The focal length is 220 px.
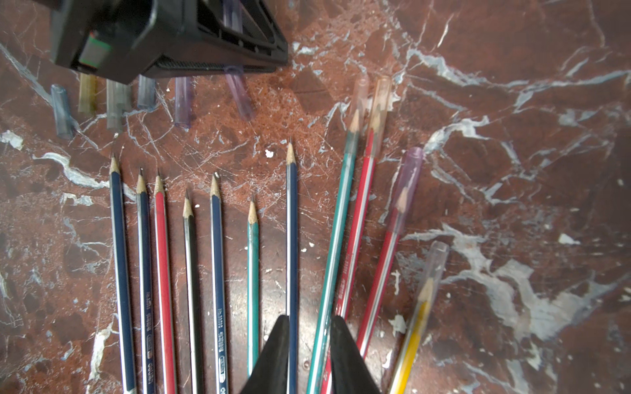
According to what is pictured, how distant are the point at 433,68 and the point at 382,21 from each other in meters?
0.044

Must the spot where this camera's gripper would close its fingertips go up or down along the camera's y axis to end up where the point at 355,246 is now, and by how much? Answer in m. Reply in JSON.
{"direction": "up", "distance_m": 0.025}

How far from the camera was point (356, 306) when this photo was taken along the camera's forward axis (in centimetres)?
13.4

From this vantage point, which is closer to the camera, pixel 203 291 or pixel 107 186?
pixel 203 291

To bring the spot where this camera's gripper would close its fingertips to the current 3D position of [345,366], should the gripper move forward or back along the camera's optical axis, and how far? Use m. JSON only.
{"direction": "back", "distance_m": 0.026}

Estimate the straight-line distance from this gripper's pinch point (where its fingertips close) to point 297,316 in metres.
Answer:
0.049

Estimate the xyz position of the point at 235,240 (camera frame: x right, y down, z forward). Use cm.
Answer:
(-5.1, 2.7, 15.4)

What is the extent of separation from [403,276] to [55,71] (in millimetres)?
338

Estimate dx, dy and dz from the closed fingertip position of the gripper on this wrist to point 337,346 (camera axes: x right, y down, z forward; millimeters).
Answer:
(10, -2, -16)

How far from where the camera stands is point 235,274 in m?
0.152

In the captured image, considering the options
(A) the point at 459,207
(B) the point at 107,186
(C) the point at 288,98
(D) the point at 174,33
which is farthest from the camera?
(B) the point at 107,186

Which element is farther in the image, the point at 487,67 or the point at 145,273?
the point at 145,273

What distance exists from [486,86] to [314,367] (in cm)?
18.3

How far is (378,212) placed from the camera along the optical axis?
136 millimetres

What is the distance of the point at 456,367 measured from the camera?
0.120m

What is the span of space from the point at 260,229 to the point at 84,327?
0.167 meters

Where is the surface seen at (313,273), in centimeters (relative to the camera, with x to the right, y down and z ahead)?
(0.3, 4.4, 14.0)

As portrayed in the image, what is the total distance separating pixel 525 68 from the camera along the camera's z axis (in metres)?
0.124

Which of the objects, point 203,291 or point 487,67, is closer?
point 487,67

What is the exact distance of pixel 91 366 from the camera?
0.566 ft

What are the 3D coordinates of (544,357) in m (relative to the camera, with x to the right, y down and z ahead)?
(0.120, 0.075, 0.112)

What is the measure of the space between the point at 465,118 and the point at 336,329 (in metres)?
0.128

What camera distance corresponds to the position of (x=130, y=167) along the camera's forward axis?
17.9cm

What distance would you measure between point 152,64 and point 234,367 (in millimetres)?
168

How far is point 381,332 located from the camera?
13.0 centimetres

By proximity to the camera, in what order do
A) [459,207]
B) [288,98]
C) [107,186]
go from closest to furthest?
[459,207] → [288,98] → [107,186]

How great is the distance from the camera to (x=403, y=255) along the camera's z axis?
0.428ft
